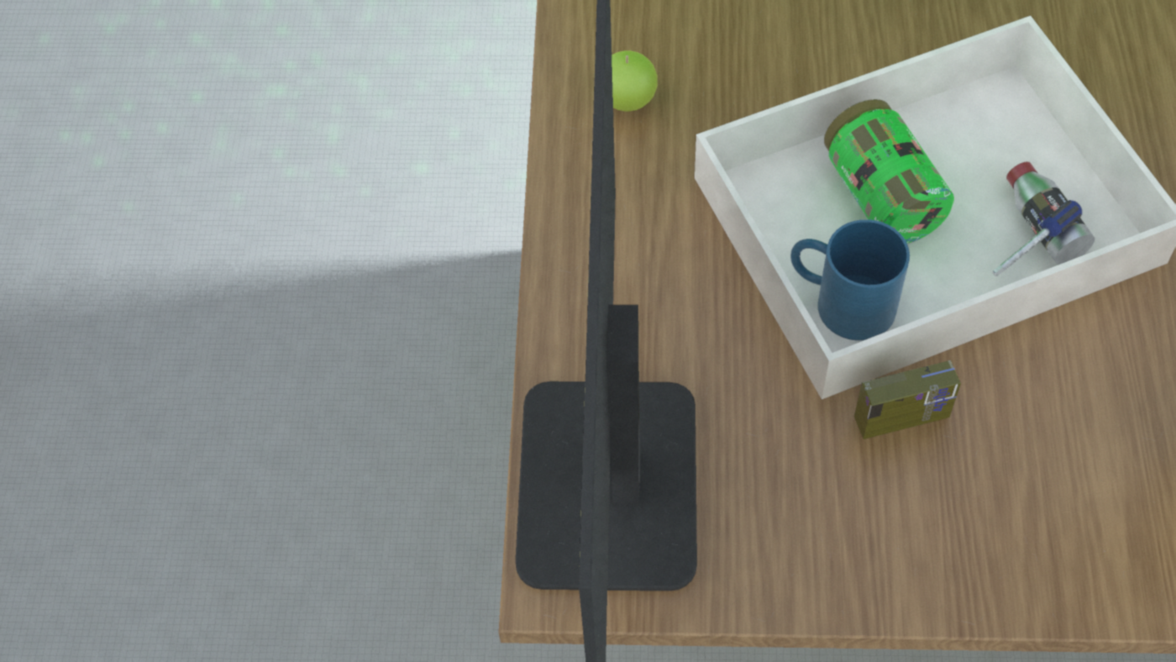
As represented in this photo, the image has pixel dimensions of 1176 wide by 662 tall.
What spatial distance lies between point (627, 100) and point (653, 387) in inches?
13.69

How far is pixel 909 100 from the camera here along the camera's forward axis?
5.822ft

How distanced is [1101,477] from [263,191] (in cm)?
156.1

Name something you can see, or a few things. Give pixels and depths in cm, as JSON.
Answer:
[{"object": "screwdriver", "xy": [1049, 228], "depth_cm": 162.0}, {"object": "mug", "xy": [861, 264], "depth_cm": 164.2}]

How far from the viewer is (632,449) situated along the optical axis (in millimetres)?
1426

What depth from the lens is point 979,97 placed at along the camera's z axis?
1.783 m

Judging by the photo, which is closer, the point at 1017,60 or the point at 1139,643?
the point at 1139,643

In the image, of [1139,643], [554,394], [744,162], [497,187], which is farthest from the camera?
[497,187]

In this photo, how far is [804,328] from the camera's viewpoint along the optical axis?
5.135ft

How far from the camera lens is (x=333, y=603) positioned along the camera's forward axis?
226.6cm

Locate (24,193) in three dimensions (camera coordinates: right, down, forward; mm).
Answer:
(-935, -228, 2665)

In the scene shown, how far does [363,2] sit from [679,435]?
1.551 metres

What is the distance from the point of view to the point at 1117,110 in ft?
5.810

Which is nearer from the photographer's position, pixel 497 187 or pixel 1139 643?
pixel 1139 643

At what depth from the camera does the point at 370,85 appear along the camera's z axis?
276.4 centimetres

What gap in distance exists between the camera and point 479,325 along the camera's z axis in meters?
2.501

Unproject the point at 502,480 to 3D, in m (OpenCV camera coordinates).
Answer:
(-0.125, 0.219, 2.359)

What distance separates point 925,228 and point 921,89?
19.1cm
